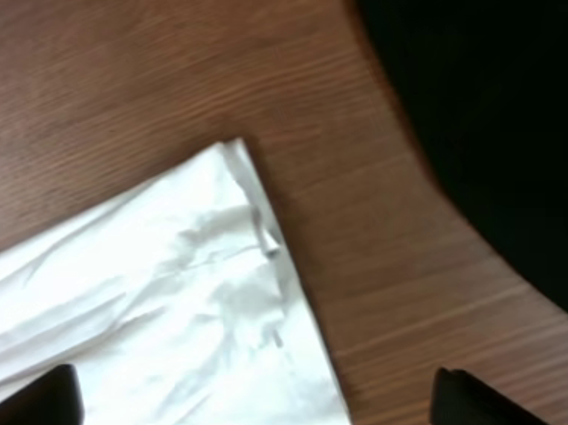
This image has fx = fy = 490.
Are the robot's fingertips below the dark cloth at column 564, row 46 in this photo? yes
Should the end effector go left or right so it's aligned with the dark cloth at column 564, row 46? right
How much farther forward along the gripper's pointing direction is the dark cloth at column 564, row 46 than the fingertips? 174 mm
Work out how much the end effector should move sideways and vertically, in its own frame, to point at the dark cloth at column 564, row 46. right 141 mm and up 45 mm
